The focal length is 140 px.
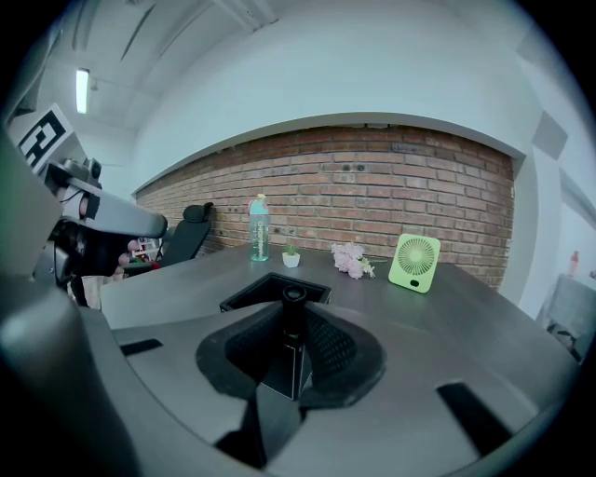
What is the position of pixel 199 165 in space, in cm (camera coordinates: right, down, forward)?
(-89.2, -64.2, 106.6)

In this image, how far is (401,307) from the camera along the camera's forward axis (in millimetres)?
272

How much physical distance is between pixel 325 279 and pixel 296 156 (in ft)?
2.214

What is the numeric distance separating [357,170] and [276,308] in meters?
0.739

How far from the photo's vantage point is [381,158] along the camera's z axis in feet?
1.930

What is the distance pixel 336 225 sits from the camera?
0.717 metres

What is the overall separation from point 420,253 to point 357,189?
1.408 feet

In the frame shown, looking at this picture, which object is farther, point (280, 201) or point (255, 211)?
point (280, 201)

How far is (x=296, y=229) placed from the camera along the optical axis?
2.633ft

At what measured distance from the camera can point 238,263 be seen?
53.9cm

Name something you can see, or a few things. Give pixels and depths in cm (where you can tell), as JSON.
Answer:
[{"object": "black marker", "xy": [293, 312], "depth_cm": 9.8}, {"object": "pen holder", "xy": [274, 289]}]

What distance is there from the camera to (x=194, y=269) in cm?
43.9

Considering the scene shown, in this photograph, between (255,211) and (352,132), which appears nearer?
(255,211)

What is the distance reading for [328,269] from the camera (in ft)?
1.671

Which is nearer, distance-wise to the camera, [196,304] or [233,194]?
[196,304]

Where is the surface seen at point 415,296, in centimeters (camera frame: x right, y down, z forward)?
(33.2, 17.2, 30.6)

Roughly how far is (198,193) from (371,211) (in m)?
1.367

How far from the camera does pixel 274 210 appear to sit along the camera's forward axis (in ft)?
2.765
